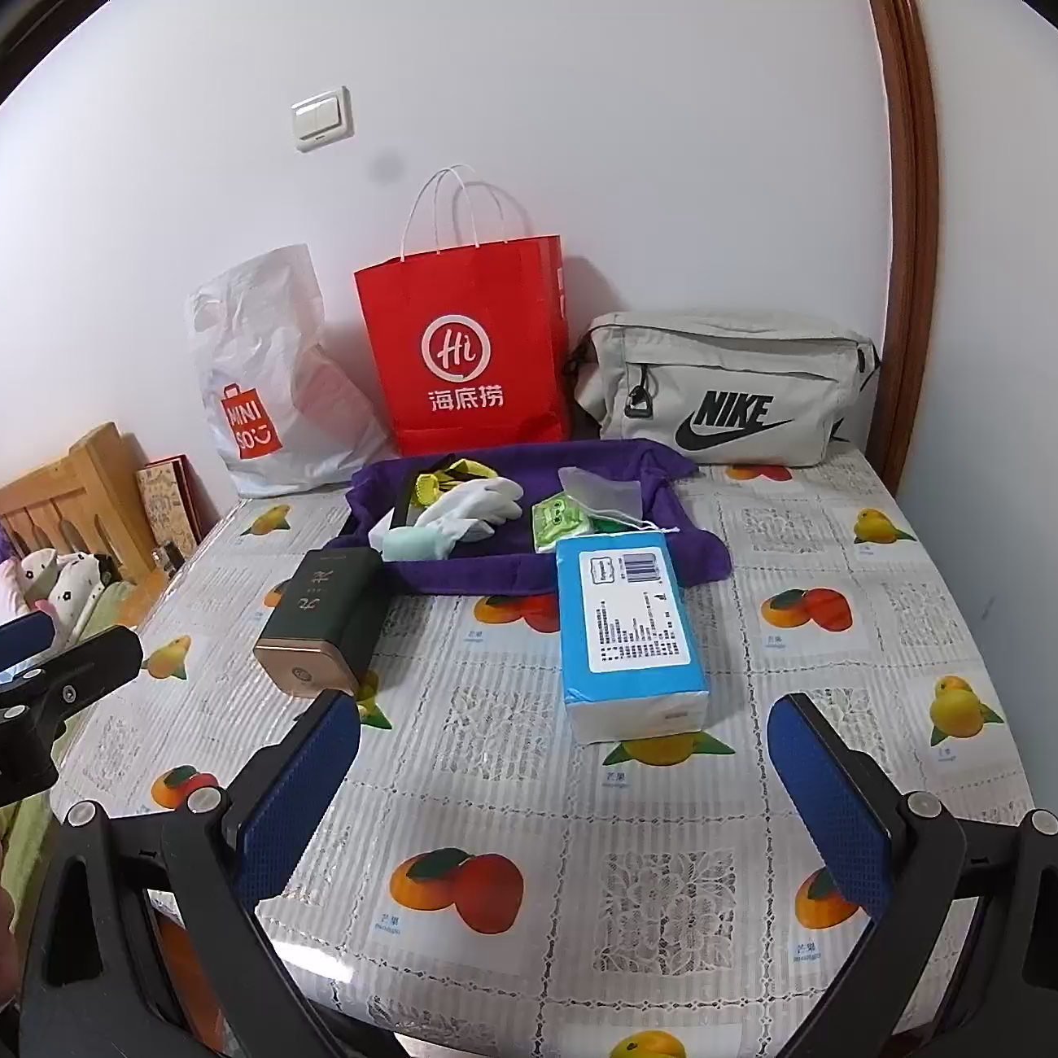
Q: Suppose each object is pasted where the other one was. Is the grey Nike pouch now to the left or right of the green packet located at 559,520?
A: left
Q: Exchanging the green packet located at 559,520 with the grey Nike pouch, does the green packet located at 559,520 travel toward the image's right or left side?
A: right
Q: Sorting detections by x descending, would the purple cloth located at 704,553 come after or before an object sitting exactly at the image centre?
A: before
Q: If you cut the photo in half but wanted to keep the dark green box located at 319,623, which half would you throw away, left or right?
A: right
